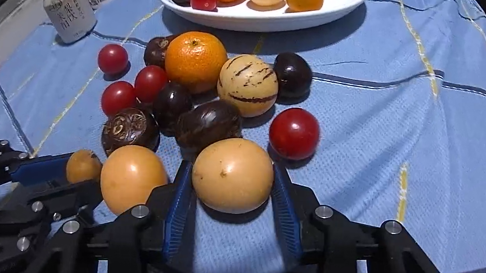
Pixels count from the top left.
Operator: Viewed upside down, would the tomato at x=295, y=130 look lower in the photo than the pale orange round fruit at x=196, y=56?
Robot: No
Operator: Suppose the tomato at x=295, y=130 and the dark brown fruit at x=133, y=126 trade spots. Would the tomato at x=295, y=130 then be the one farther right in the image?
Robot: No
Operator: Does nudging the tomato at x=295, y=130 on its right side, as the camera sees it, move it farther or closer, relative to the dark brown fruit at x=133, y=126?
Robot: Closer
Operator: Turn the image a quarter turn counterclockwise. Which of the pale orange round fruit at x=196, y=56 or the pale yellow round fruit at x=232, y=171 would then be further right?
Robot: The pale yellow round fruit
